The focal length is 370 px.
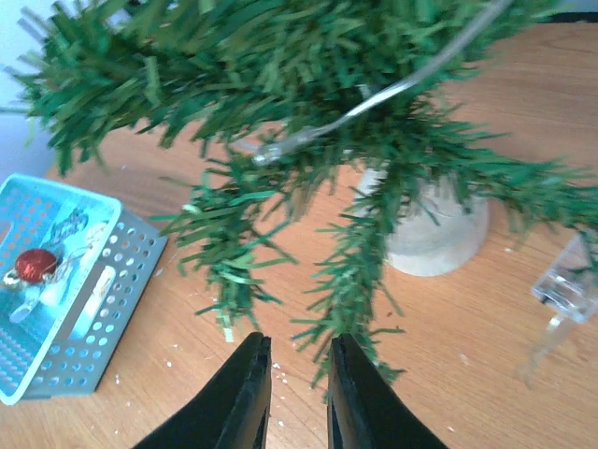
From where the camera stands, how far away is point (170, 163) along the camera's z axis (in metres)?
0.508

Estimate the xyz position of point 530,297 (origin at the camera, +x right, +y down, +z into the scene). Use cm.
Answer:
(15.9, 5.2, 24.9)

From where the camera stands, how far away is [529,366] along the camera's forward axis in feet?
0.767

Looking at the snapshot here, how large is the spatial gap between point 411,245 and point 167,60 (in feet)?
0.642

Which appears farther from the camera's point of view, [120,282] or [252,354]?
[120,282]

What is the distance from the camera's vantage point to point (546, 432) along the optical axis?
8.57 inches

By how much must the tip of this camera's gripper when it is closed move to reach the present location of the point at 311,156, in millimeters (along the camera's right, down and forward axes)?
(3, -57, 39)

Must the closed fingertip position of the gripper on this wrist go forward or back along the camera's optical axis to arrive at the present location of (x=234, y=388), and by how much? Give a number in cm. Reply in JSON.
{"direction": "back", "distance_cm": 3.1}

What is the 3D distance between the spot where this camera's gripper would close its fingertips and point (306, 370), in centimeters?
22.4

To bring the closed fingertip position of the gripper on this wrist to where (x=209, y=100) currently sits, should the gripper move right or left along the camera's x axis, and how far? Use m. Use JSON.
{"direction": "left", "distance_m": 0.031}

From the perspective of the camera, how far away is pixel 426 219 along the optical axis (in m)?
0.254

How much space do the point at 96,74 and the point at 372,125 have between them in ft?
0.345

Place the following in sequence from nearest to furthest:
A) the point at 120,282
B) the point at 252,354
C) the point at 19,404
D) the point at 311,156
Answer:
the point at 252,354 → the point at 311,156 → the point at 120,282 → the point at 19,404

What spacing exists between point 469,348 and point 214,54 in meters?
0.247

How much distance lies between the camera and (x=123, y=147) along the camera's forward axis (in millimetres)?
587

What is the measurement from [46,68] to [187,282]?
321 mm

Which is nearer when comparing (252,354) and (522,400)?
(252,354)

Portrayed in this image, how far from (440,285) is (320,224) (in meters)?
0.124

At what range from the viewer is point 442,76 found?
0.493 feet

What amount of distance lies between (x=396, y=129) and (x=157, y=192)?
0.409 meters

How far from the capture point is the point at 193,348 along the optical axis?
36.3 cm

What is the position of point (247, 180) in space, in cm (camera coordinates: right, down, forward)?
(-1.6, -1.4, 11.7)

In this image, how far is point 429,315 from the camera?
0.900ft

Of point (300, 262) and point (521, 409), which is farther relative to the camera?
point (300, 262)

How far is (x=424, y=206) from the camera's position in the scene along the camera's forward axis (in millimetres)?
257

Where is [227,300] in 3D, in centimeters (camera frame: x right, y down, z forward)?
(-2.2, 2.5, 11.6)

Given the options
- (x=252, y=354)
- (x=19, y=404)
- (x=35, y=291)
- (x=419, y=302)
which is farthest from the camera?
(x=35, y=291)
